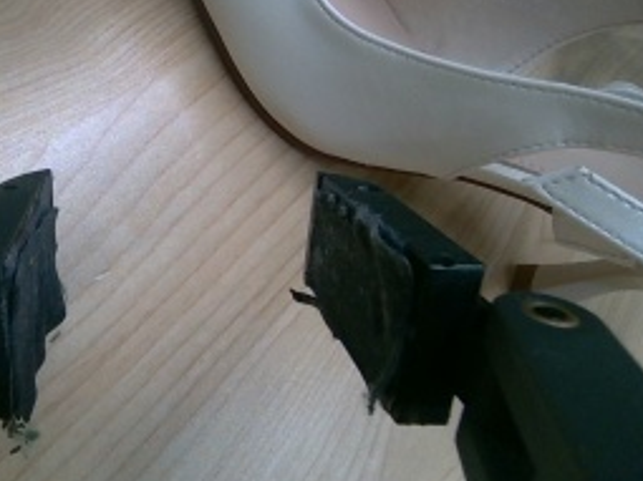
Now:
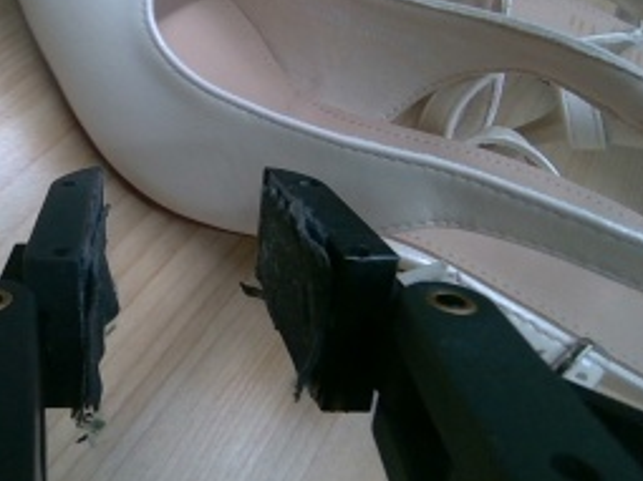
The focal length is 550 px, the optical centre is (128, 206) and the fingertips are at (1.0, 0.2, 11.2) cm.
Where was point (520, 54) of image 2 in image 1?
out of view
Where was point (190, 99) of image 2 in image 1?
[344, 43]
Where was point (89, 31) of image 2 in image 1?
out of view
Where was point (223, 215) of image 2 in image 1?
[361, 149]
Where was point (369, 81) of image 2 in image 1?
[492, 41]
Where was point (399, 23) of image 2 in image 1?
out of view
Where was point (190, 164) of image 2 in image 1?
[337, 102]
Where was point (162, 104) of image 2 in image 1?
[318, 48]
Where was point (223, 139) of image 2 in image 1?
[371, 78]
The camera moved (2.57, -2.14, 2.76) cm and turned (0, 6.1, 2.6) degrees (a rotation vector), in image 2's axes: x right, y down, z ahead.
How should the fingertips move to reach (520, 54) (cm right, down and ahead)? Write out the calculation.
Match in image 1: out of view, so can't triangulate
Depth by eye: about 13.1 cm
Right of the camera: about 9.5 cm
Down from the camera: about -3.7 cm
Offset = (right, down, depth) - fingertips = (9.5, -3.7, 13.1) - (1.0, 0.2, 11.2) = (8.5, -3.9, 1.9) cm
Is that point where the fingertips would close? no
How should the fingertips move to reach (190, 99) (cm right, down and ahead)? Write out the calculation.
Match in image 1: (344, 43)
Lens distortion: small
Without the rotation = (344, 43) rotated by (0, -6.1, -2.6) degrees = (272, 41)
Parallax in x = 272 - 190 = 82 px
Pixels from centre = 272 - 128 = 144 px
Depth = (focal length * move right - pixels from centre * move ahead) / parallax = (550 * 2.57 - 144 * 2.76) / 82 = (1413.5 - 397.44) / 82 = 1016.06 / 82 = 12.4 cm
Right of the camera = (x - centre x) * depth / focal length = (190 - 128) * 12.4 / 550 = 1.4 cm
Down from the camera = (y - centre y) * depth / focal length = (99 - 206) * 12.4 / 550 = -2.4 cm
Offset = (right, down, depth) - fingertips = (1.4, -2.4, 12.4) - (1.0, 0.2, 11.2) = (0.4, -2.6, 1.2) cm
Is that point where the fingertips would close? no
